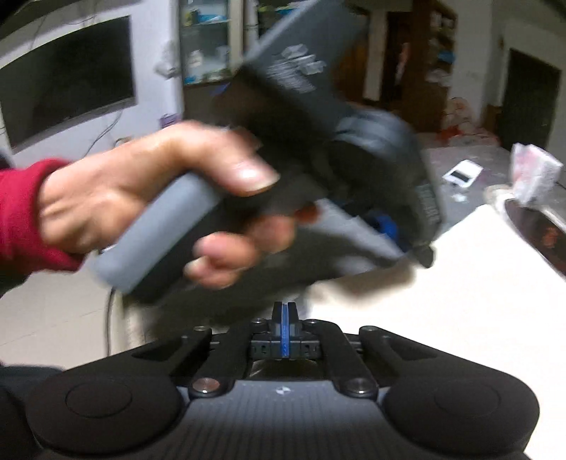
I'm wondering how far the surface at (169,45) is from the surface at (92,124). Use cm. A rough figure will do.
about 77 cm
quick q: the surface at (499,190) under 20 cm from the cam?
no
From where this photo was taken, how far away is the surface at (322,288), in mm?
about 200 mm
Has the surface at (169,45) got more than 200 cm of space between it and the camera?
no
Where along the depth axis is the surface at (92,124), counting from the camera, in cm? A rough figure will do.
about 135 cm
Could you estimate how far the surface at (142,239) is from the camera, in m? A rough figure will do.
about 0.11 m
